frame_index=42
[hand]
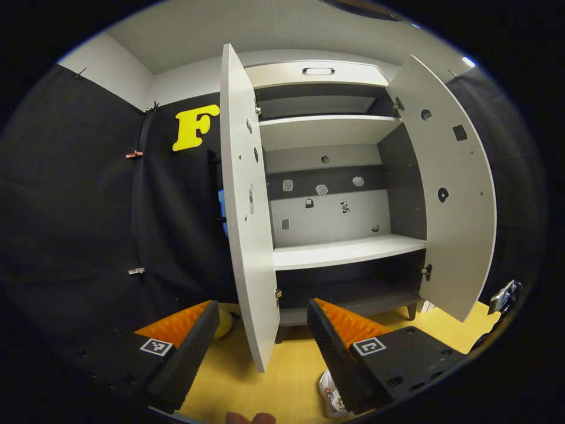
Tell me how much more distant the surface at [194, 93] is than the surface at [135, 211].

0.160 m

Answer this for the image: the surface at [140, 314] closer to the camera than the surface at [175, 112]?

yes

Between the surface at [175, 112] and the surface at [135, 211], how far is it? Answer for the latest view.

0.747 m

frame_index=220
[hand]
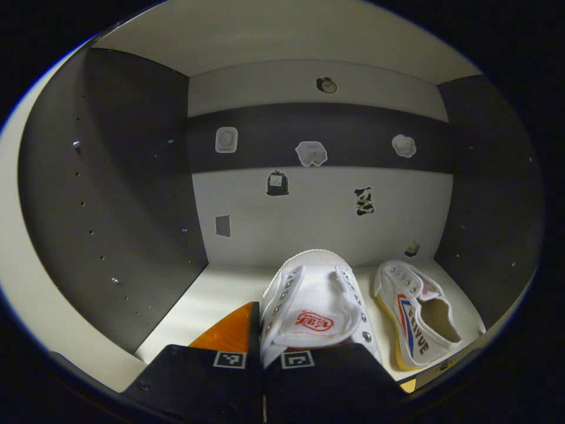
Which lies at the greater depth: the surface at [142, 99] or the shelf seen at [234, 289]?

the shelf seen at [234, 289]

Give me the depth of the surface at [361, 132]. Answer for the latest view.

0.253 m

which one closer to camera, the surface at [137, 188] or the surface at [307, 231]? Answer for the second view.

the surface at [137, 188]

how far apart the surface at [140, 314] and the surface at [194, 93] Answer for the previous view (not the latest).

1.542 m

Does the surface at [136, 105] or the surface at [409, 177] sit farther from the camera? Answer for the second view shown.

the surface at [409, 177]

